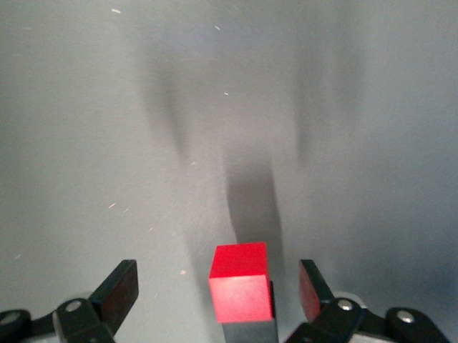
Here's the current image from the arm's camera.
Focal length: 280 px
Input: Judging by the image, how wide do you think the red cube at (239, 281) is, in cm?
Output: Roughly 3.7 cm.
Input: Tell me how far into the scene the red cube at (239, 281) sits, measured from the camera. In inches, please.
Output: Roughly 6.7 in.
